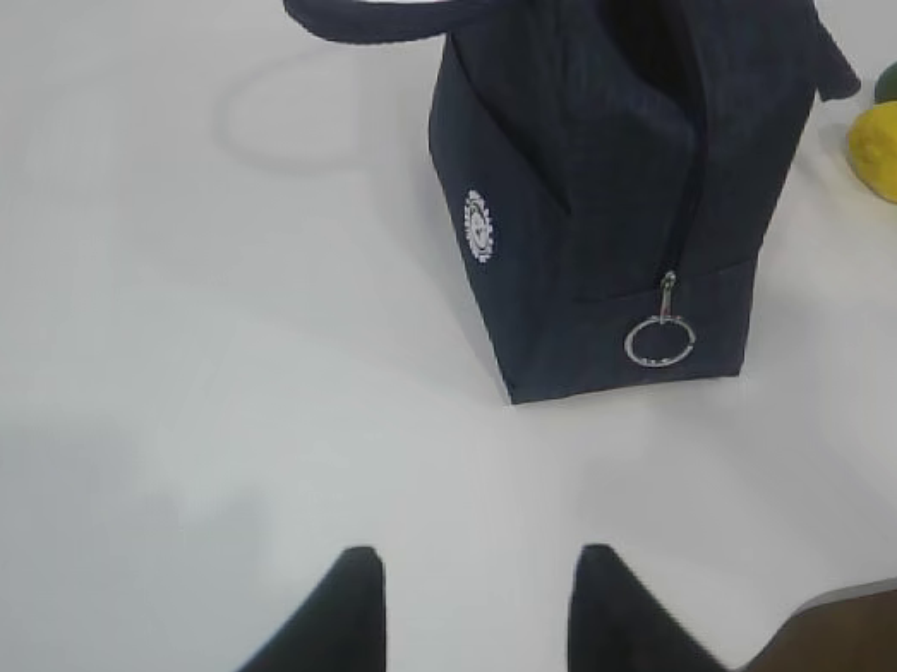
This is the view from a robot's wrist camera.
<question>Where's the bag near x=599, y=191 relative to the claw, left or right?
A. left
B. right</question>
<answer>B</answer>
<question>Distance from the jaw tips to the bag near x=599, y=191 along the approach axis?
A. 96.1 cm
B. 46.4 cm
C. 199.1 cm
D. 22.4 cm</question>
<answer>D</answer>
